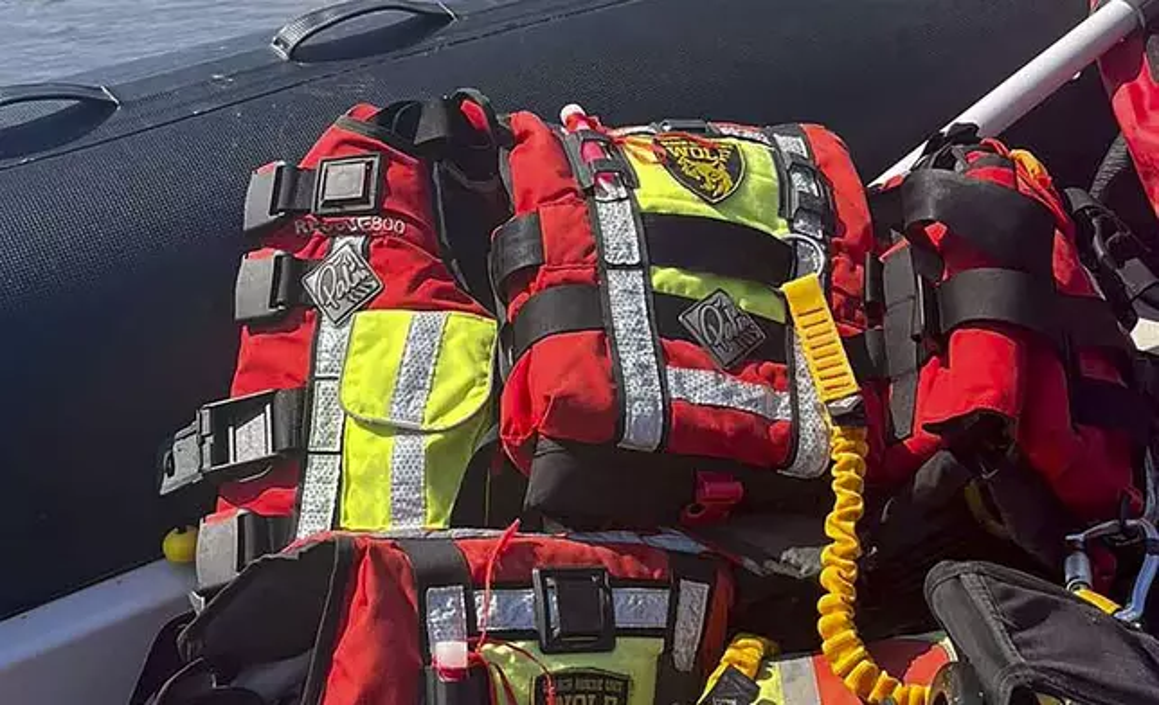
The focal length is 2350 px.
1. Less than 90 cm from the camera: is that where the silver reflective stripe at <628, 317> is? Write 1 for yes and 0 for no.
0
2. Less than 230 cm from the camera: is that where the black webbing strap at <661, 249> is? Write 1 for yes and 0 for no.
1
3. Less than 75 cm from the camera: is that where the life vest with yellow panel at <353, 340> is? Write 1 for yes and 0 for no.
0
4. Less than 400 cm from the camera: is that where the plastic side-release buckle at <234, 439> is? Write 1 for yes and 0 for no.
1
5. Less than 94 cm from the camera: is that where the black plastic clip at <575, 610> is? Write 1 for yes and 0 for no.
0
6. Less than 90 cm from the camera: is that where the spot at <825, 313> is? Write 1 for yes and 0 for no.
0
